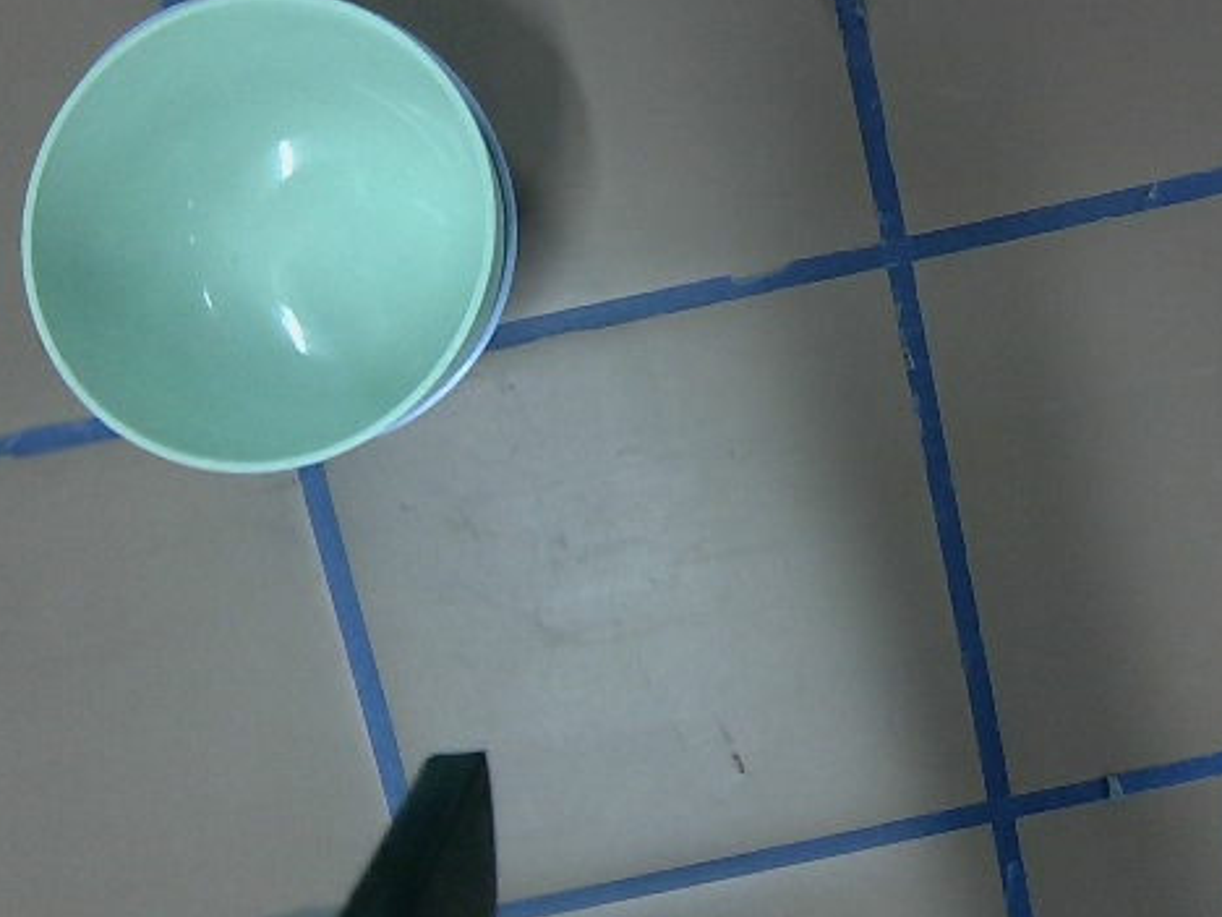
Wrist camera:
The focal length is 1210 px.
What's the depth of the green bowl @ <267, 228> in this frame?
1) 12.2cm
2) 23.3cm
3) 44.3cm
3)
Quick check: width of the green bowl @ <267, 228>?
1) 23.4cm
2) 15.3cm
3) 35.8cm
4) 10.0cm
2)
